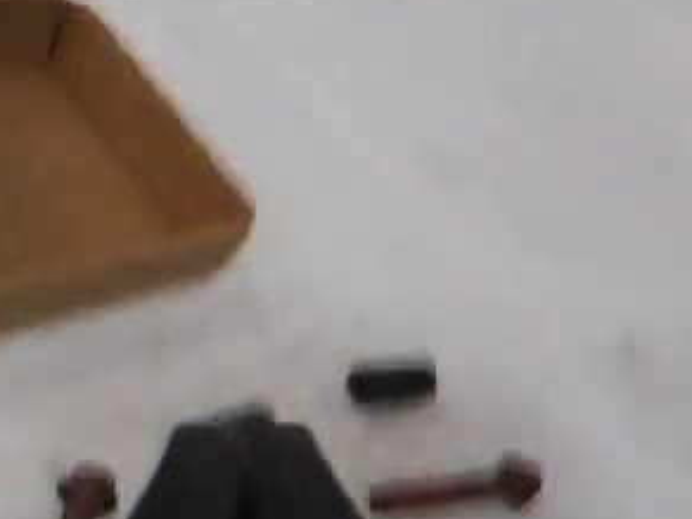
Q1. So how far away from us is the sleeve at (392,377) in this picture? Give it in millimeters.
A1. 473 mm.

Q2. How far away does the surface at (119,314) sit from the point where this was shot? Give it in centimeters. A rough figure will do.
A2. 45 cm.

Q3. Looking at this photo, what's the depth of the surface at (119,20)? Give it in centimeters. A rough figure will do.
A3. 58 cm.

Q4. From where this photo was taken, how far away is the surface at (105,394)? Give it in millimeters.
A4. 420 mm.

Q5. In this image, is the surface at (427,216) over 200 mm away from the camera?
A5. Yes.

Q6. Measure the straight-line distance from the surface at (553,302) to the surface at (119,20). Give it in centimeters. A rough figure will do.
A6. 26 cm.

